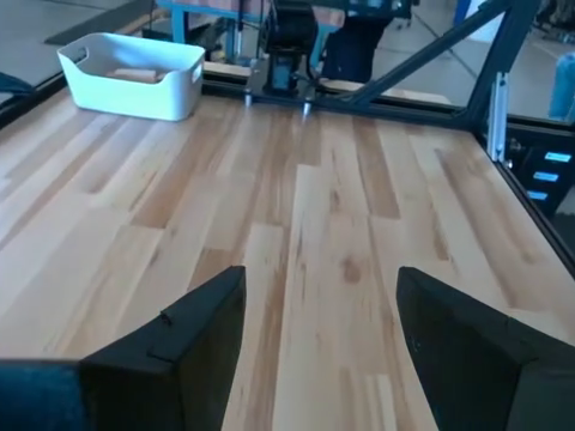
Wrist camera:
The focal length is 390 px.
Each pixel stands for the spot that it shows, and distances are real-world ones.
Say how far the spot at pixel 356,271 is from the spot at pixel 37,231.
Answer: 32.4 centimeters
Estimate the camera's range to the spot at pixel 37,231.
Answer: 38.9 centimeters
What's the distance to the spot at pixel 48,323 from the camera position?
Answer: 30.9 centimeters
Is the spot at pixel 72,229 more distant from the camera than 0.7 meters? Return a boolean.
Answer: false
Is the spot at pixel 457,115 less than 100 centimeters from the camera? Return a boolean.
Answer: true
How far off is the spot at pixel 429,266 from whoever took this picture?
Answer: 41.3 centimeters
